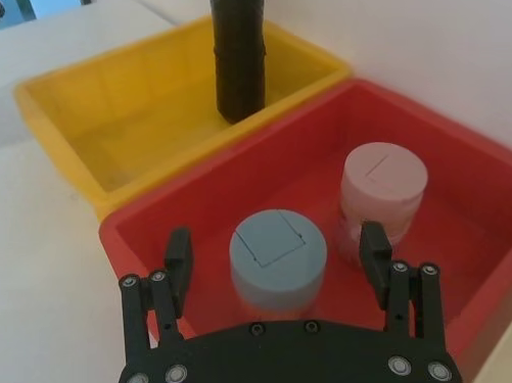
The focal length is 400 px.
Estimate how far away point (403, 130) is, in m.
0.31
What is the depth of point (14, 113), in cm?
41.2
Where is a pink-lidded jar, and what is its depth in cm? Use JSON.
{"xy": [383, 184], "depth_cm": 23.3}
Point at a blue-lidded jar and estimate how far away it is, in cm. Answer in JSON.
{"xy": [278, 257], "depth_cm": 19.8}
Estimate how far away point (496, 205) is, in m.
0.28
